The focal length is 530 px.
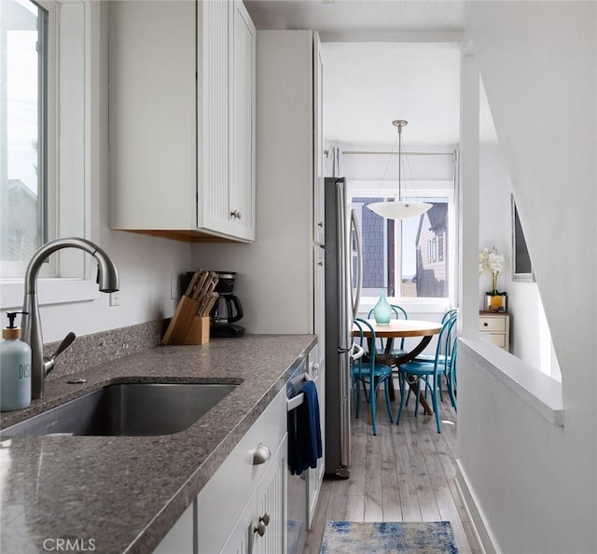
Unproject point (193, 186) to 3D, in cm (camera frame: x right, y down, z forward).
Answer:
(-36, -31, 183)

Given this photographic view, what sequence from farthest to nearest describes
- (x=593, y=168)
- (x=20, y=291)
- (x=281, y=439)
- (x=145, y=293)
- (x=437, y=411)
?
(x=437, y=411)
(x=145, y=293)
(x=281, y=439)
(x=20, y=291)
(x=593, y=168)

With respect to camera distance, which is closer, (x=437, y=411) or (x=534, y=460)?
(x=534, y=460)

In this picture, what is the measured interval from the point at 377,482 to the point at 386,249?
339 centimetres

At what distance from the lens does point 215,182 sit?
2.02 meters

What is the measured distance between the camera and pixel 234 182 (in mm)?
2301

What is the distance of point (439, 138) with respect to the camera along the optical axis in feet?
18.4

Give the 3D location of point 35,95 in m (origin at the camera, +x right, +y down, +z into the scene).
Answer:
(-0.82, -0.56, 1.66)

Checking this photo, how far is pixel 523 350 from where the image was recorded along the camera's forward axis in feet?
16.6

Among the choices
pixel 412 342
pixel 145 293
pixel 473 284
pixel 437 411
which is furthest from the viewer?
pixel 412 342

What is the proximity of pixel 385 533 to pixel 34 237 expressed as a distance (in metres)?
2.02

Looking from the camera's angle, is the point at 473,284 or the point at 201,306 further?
the point at 473,284

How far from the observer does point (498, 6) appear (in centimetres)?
204

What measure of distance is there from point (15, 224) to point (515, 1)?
5.61 ft

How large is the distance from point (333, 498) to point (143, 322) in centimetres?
151

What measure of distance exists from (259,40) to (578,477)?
8.05 feet

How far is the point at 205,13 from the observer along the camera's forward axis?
1.88m

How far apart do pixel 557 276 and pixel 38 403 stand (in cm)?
130

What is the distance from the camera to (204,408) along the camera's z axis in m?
1.51

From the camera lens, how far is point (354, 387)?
205 inches

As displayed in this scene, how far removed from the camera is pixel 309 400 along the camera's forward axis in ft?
6.29

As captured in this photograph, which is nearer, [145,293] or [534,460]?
[534,460]

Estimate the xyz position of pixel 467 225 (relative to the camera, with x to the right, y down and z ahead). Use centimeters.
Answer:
(93, -29, 294)
